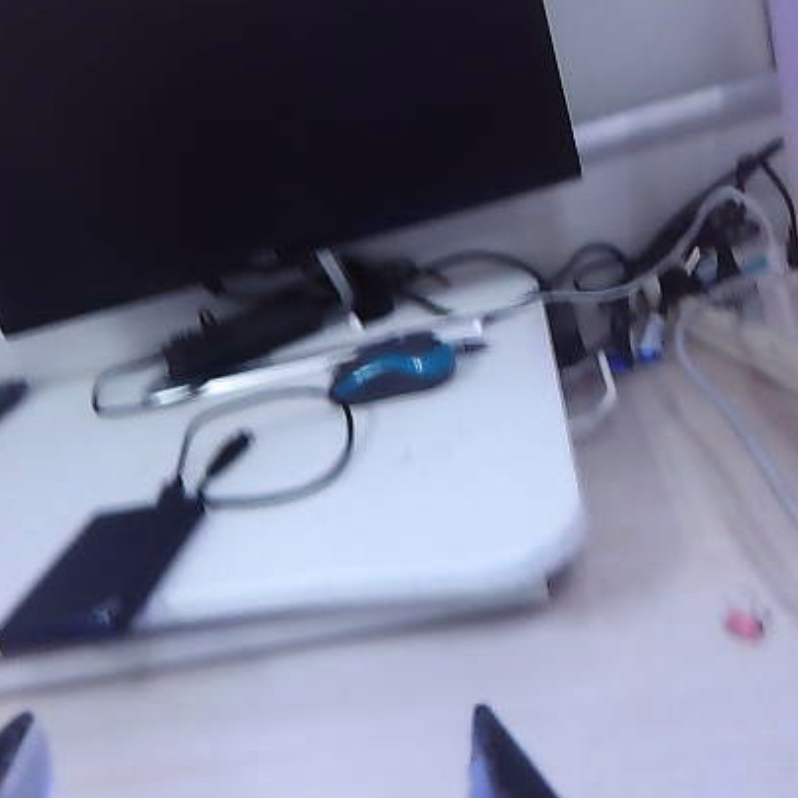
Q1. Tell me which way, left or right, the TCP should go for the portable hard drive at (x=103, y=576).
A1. The portable hard drive at (x=103, y=576) lies to the gripper's left.

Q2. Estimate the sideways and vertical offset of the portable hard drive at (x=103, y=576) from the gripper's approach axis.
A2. To center the portable hard drive at (x=103, y=576) on the tool axis, the gripper moves 13.5 centimetres left and 28.2 centimetres down.

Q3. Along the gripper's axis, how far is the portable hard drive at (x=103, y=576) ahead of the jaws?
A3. Only counting the approach direction, the portable hard drive at (x=103, y=576) is forward of the fingertip plane by 30.5 centimetres.

